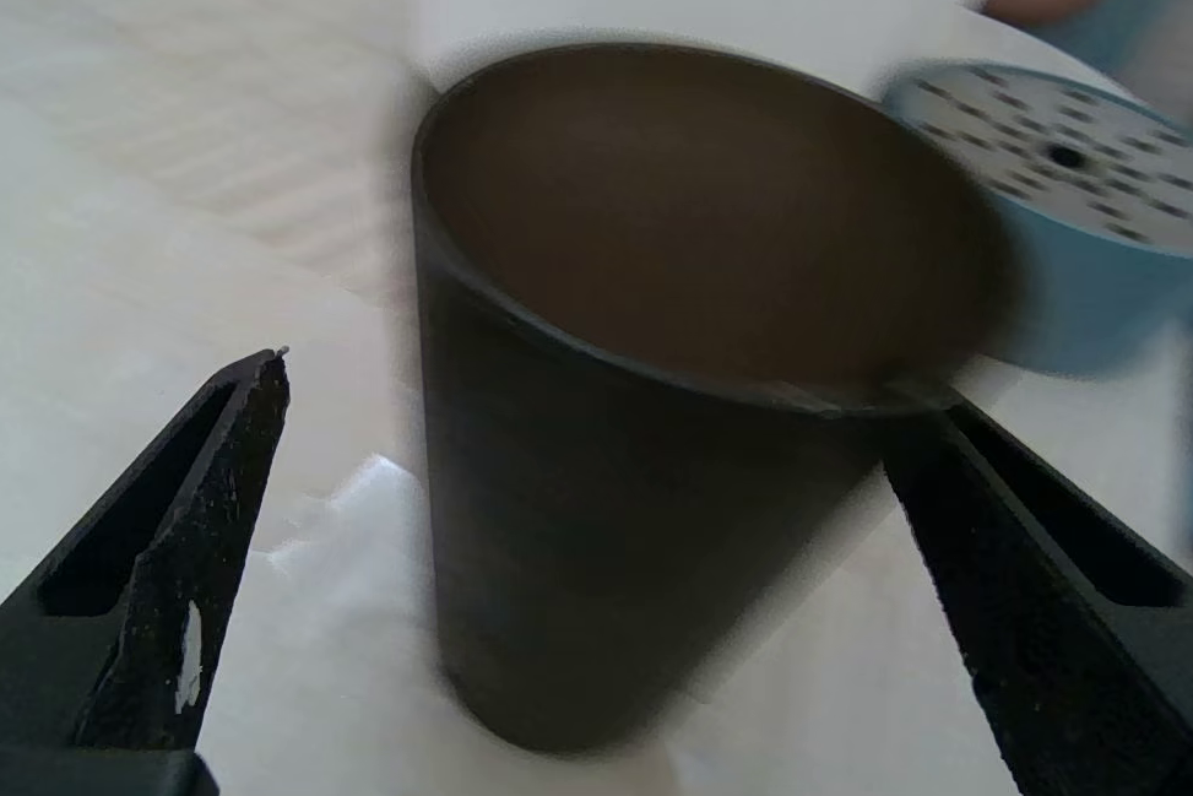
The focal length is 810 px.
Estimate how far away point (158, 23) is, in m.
0.412
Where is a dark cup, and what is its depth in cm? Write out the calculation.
Pixel: (717, 263)
Edges: (703, 51), (735, 623)
Span in pixels = sqrt((735 - 703)^2 + (623 - 51)^2) = 573 px
Actual span: about 8.8 cm
Depth = focal length * actual span / span in pixels = 810 * 8.8 / 573 = 12.4 cm
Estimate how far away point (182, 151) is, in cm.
33.0
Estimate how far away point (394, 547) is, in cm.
20.4
